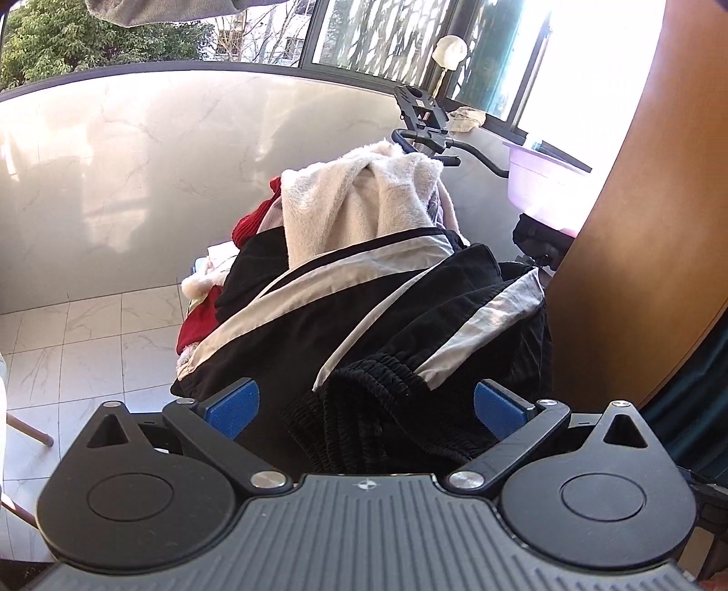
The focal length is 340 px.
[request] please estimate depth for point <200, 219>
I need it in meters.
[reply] ~1.345 meters.
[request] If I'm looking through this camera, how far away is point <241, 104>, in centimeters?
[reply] ~113.6 centimeters.
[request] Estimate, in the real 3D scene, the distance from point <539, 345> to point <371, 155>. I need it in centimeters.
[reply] ~37.5 centimeters.
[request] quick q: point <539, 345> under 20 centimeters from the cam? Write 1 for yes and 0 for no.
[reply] 0
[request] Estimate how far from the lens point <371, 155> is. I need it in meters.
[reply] ~0.507 meters.
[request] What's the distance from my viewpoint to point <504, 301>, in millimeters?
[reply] ~359 millimeters.
